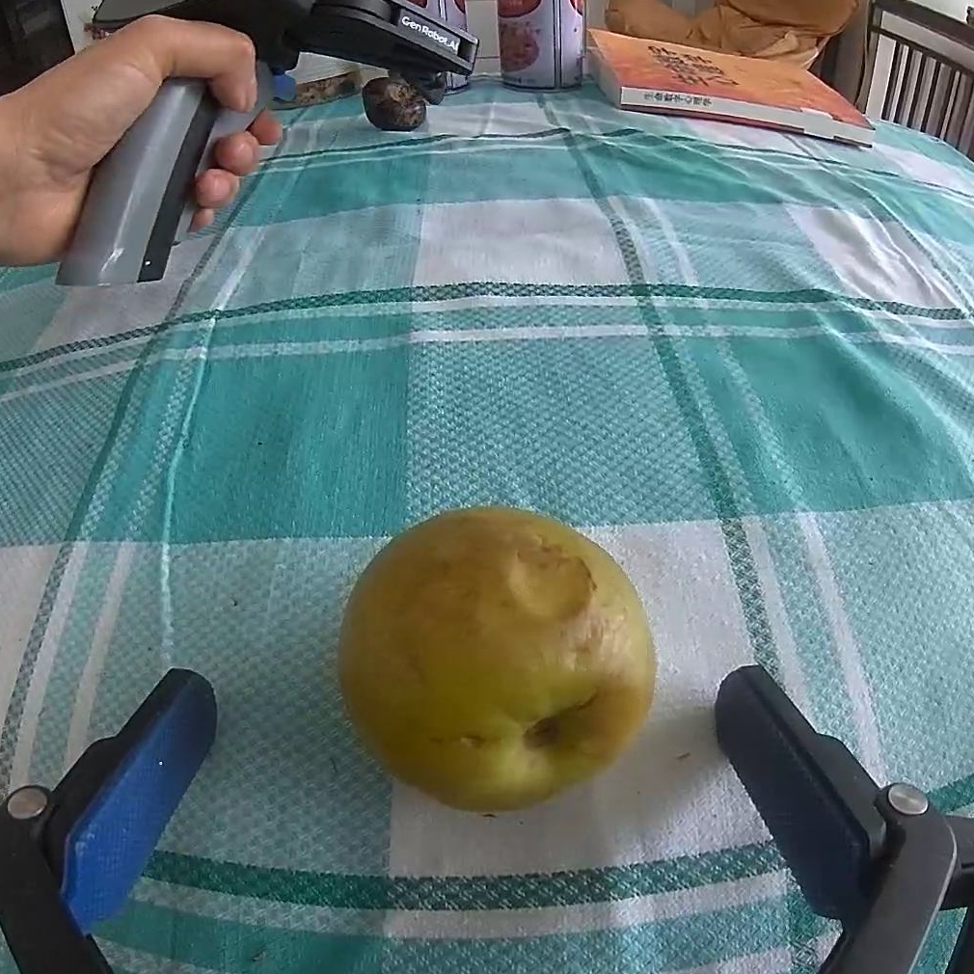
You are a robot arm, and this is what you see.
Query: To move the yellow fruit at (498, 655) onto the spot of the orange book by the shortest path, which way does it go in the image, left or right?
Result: Right.
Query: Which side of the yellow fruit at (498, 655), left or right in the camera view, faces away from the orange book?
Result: Left.
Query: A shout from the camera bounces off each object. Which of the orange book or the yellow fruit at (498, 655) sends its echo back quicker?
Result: The yellow fruit.
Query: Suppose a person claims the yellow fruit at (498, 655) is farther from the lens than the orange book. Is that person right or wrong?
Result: Wrong.
